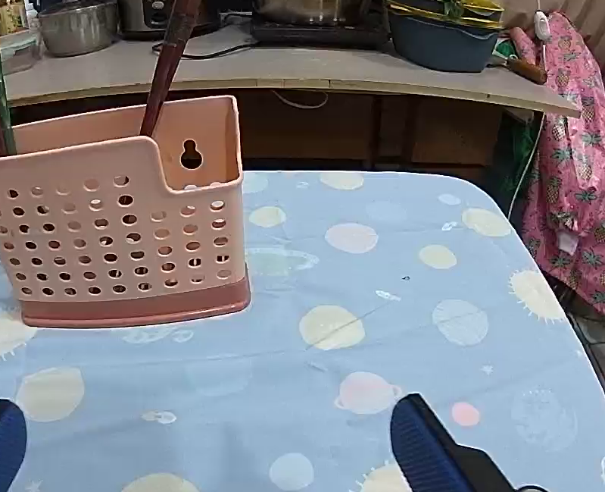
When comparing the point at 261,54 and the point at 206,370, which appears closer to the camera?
the point at 206,370

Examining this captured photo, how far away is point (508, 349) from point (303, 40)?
75.8 centimetres

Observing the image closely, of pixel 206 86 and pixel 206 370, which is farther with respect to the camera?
pixel 206 86

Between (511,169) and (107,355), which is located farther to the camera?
(511,169)

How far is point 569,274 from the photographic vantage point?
937 millimetres

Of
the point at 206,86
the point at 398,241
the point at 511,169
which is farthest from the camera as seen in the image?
the point at 511,169

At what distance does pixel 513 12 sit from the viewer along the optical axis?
104.3 centimetres

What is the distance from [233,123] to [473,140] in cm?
74.2

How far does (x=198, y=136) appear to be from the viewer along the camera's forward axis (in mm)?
325

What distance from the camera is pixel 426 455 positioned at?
8.7 centimetres

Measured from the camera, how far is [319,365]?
12.17 inches

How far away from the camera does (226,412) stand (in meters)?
0.275

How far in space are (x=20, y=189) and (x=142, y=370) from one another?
0.479 feet

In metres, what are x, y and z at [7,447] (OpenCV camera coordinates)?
(-0.062, 0.044, 0.080)

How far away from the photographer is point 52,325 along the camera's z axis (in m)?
0.320

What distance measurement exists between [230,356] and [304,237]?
150mm

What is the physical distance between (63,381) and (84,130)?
0.179 metres

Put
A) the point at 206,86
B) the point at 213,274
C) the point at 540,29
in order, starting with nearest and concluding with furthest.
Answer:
1. the point at 213,274
2. the point at 206,86
3. the point at 540,29

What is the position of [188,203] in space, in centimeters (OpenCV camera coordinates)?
(-7.1, -2.7, 28.9)

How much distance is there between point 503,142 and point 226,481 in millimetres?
949

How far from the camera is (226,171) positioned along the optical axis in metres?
0.343

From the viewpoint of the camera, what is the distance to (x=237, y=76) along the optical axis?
0.723m

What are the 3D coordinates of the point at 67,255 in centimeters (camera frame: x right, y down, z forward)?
(-15.8, 0.5, 29.1)
